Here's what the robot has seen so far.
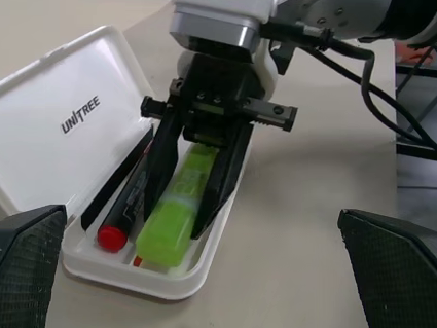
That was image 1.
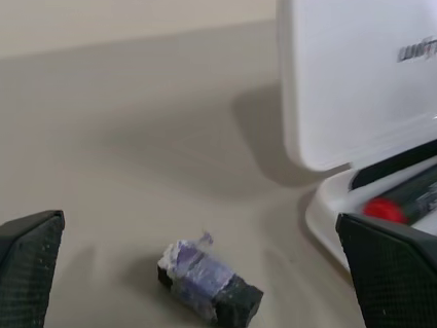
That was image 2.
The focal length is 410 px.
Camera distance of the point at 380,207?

17.6 cm

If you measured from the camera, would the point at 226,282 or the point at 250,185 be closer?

the point at 226,282

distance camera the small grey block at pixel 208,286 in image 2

13.0 cm

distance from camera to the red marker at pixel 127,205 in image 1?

23.9 cm

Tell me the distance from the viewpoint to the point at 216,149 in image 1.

27.1 cm

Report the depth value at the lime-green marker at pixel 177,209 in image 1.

22.7 cm

